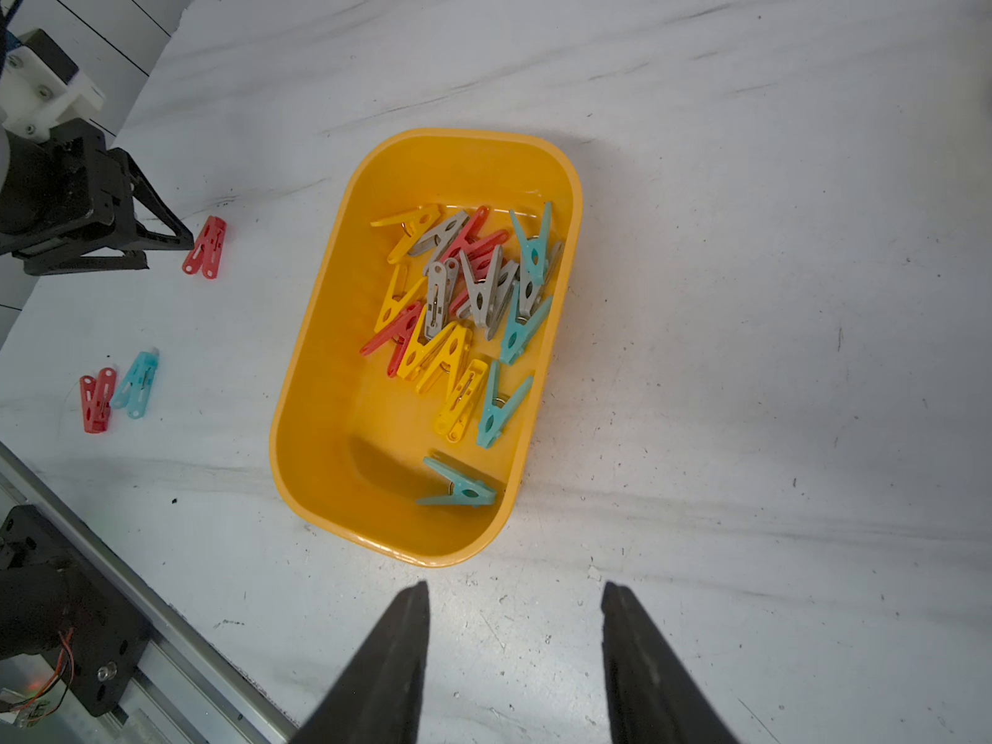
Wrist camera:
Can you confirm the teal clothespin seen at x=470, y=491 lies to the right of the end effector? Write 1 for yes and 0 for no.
0

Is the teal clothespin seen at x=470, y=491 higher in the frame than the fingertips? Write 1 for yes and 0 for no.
1.

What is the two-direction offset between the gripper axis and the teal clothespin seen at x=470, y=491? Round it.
Shift 3 centimetres to the left and 11 centimetres down.

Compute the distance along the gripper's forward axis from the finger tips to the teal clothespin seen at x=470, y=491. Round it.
Estimated 16 centimetres.

